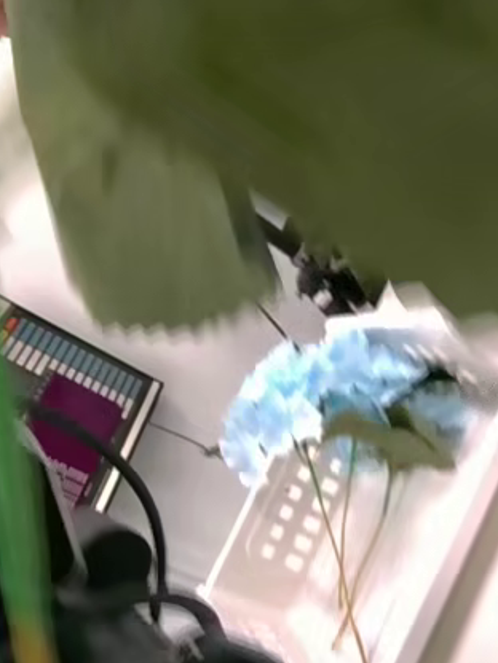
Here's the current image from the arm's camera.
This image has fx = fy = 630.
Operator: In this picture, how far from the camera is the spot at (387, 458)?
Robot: The camera is 67.8 centimetres from the spot at (387, 458).
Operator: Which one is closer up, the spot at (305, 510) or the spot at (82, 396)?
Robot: The spot at (305, 510) is in front.
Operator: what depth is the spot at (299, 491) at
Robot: 73.3 centimetres.
